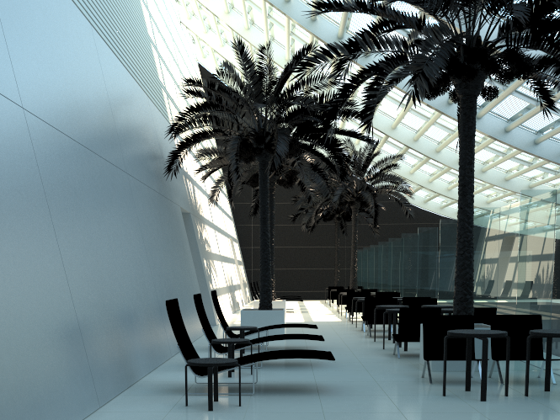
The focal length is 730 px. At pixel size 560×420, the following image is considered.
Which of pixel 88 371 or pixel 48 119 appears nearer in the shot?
pixel 88 371

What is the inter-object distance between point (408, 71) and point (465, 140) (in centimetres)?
195

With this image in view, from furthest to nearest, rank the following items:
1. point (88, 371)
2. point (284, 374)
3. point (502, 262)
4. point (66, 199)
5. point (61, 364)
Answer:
point (502, 262) → point (284, 374) → point (66, 199) → point (88, 371) → point (61, 364)

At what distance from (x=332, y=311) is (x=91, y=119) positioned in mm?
19277

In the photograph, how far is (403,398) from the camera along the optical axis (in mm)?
8405

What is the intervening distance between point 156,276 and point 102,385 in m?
5.25

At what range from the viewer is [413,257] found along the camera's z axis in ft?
73.1

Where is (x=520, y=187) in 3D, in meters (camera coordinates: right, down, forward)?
(9.19, -0.78, 29.32)

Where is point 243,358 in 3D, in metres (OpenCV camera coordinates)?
(-0.46, 1.89, 9.33)

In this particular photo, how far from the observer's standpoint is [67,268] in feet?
26.3

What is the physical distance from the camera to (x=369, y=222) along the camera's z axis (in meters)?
42.0

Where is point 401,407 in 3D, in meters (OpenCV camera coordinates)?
(1.33, 2.13, 7.80)

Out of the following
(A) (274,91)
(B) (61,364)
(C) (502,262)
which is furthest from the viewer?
(A) (274,91)

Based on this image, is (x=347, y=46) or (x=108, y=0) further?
(x=108, y=0)

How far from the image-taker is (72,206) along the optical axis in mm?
8934

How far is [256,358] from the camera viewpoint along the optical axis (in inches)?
349

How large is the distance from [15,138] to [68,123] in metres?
2.37

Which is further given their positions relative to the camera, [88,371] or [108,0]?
[108,0]

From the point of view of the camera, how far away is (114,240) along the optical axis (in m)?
10.7

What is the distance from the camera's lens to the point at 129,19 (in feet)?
60.4

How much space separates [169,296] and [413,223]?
29.4m

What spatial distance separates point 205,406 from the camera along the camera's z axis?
784 cm

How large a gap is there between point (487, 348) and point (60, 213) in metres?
5.05
